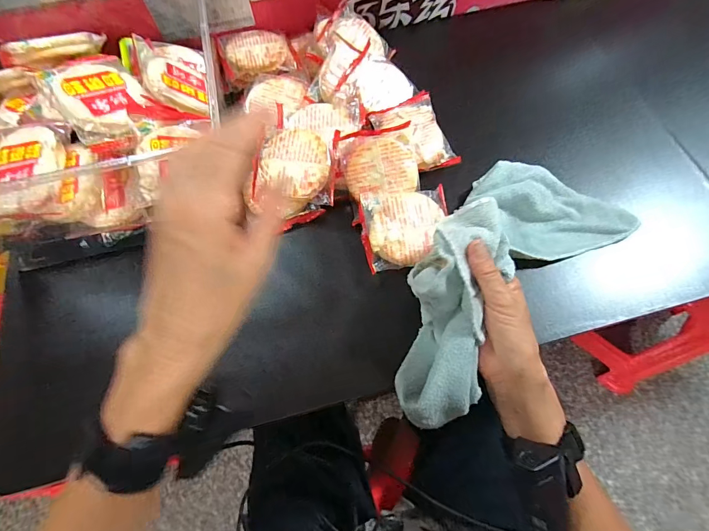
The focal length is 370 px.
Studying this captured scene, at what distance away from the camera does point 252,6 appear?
49.2cm

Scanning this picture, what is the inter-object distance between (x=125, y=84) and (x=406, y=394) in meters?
0.412

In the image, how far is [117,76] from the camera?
0.376m

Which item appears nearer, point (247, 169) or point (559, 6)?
point (247, 169)

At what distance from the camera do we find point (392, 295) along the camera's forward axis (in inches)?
15.18

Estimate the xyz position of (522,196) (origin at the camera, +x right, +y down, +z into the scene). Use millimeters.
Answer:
(179, -73, 393)

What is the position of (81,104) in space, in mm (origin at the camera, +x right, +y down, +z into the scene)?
(-258, -152, 348)

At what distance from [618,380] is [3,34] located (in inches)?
54.27

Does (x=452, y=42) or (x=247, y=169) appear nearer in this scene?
(x=247, y=169)

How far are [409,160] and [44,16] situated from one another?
0.495 m

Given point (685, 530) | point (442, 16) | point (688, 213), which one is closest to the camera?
point (688, 213)

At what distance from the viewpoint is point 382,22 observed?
55.8 centimetres

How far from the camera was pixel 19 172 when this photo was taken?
349 mm

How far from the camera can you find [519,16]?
59.5 cm

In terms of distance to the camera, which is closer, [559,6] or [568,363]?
[559,6]

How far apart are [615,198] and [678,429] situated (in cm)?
88.7

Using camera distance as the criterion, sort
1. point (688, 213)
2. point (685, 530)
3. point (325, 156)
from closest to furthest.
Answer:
point (325, 156)
point (688, 213)
point (685, 530)

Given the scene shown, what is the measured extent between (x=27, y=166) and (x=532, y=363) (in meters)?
0.492

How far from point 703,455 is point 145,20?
5.062 feet

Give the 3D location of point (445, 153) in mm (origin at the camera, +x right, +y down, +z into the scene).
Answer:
(110, -135, 446)

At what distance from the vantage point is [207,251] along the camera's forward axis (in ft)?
0.645

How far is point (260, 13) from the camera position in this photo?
1.639 ft

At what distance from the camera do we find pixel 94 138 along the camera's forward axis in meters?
0.351
